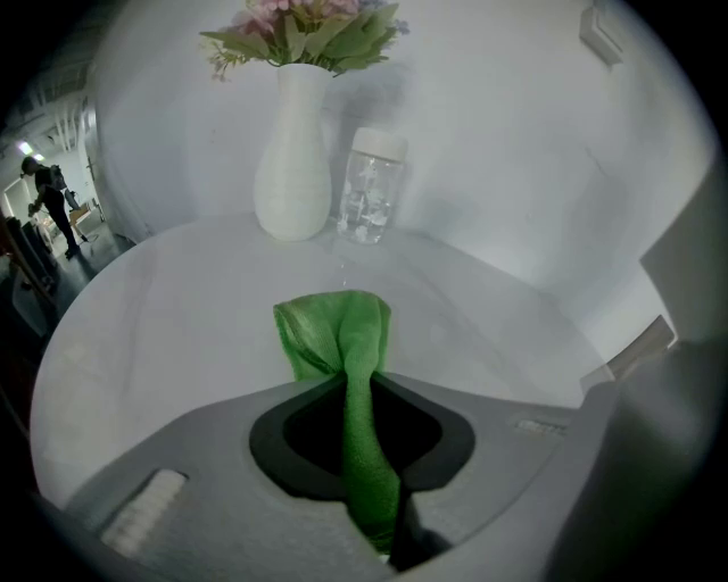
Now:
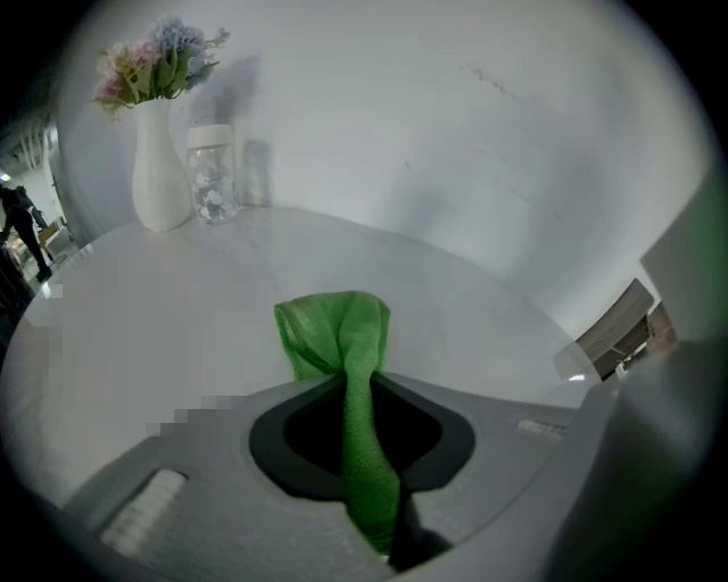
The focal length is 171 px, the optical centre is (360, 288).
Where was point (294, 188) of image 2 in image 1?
[425, 215]
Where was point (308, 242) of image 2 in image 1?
[464, 280]
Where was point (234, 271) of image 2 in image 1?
[436, 311]
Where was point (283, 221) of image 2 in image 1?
[427, 251]
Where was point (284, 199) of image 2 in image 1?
[412, 223]
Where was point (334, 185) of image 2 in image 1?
[466, 222]
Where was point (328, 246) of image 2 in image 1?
[477, 285]
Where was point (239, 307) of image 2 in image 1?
[466, 351]
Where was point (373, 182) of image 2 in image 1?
[499, 226]
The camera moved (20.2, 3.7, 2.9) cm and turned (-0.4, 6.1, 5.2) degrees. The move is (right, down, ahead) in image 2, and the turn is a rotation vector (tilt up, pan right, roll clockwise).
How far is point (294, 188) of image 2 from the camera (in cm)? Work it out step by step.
Same point in image 1: (425, 215)
Lens distortion: too large to triangulate
Depth ≈ 28.2 cm
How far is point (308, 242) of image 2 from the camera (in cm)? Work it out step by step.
Same point in image 1: (464, 280)
Lens distortion: too large to triangulate
Depth ≈ 22.8 cm
